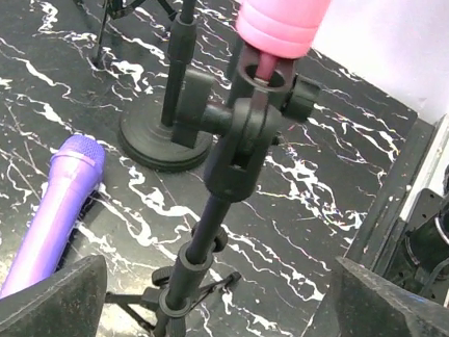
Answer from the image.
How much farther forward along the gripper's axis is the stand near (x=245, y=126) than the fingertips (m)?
Close to 0.028 m.
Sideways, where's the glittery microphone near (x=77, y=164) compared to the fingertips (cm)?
Probably 13.2 cm to the left.
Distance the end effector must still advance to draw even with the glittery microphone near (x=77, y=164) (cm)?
I'd say 19.4 cm.
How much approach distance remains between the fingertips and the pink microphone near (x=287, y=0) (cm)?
6.1 cm in the pointing direction.
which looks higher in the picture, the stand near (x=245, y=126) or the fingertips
In the picture, the stand near (x=245, y=126) appears higher than the fingertips.
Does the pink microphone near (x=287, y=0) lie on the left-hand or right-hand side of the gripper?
My answer: right.
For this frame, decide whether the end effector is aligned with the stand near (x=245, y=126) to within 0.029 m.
no
